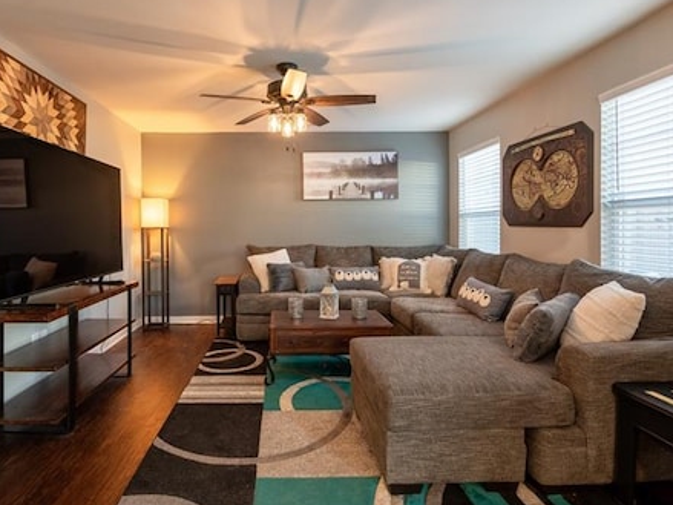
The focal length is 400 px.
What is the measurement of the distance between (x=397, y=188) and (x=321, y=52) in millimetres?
2726

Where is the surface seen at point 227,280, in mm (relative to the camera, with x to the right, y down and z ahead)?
(-1246, 302, 4340)

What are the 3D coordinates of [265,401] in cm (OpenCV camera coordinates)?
(-50, 100, 270)

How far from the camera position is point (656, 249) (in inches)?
104

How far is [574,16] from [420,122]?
2376mm

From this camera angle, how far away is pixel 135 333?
4.24 m

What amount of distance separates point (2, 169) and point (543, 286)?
11.5ft

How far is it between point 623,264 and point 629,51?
4.37 feet

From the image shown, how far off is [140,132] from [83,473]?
391 cm

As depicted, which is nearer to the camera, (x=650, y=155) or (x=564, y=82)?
(x=650, y=155)

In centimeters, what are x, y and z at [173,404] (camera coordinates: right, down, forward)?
(-112, 102, 261)

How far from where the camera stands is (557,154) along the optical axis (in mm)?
3324

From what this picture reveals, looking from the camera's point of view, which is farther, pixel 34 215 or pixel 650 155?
pixel 650 155

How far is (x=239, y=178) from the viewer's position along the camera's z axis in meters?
4.83

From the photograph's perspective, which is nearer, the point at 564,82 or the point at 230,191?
the point at 564,82

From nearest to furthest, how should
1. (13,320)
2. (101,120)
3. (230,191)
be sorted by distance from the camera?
(13,320) < (101,120) < (230,191)

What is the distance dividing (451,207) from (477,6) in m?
3.21

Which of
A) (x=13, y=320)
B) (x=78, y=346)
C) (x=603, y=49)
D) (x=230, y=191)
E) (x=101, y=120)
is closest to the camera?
(x=13, y=320)

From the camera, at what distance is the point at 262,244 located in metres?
4.98

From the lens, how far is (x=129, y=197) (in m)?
4.22

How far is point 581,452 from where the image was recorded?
1951 mm

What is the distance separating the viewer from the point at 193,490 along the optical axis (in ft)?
5.81

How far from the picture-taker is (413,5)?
214cm
